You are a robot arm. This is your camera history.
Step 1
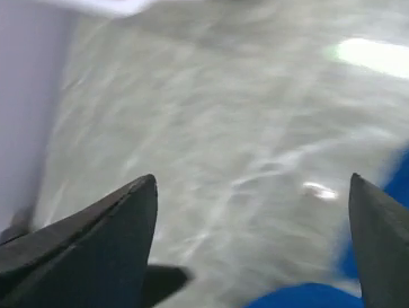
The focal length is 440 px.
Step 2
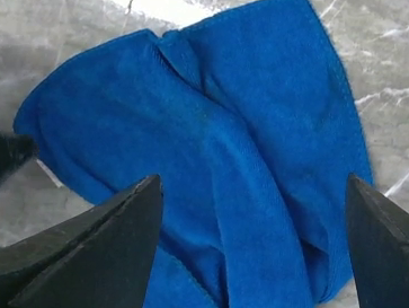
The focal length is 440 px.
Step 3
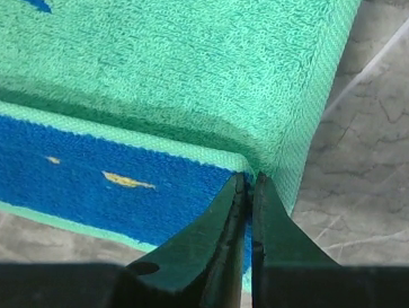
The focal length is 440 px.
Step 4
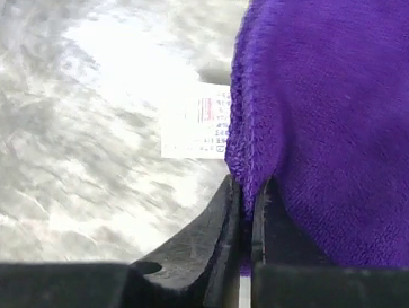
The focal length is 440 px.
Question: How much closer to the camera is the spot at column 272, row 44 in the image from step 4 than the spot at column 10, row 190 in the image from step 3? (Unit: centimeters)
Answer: 6.4

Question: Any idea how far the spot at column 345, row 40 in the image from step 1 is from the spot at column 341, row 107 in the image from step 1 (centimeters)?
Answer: 5.3

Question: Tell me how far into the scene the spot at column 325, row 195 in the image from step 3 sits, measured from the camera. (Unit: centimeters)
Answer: 16.7

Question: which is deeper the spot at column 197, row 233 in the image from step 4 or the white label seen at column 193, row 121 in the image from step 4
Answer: white label seen at column 193, row 121 in the image from step 4

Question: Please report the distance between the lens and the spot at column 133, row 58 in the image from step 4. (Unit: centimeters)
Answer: 15.9

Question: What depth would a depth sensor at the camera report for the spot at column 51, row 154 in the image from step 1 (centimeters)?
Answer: 66.0

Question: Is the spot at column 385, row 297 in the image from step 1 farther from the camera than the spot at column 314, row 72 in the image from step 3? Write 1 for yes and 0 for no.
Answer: 0

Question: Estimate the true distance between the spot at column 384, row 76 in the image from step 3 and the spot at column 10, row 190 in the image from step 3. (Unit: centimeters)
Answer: 15.8

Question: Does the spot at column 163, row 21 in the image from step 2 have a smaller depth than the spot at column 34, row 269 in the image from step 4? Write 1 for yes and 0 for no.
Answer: 0

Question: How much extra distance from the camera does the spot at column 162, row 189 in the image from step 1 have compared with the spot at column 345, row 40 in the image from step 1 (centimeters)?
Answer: 15.4

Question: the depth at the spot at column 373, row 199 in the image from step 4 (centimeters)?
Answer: 14.5

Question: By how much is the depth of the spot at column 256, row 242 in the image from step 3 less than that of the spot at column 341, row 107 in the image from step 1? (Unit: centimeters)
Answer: 24.2

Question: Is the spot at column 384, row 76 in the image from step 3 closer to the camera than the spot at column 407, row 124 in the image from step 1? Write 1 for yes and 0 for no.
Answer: 1

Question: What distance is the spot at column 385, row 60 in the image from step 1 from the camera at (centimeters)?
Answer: 30.7

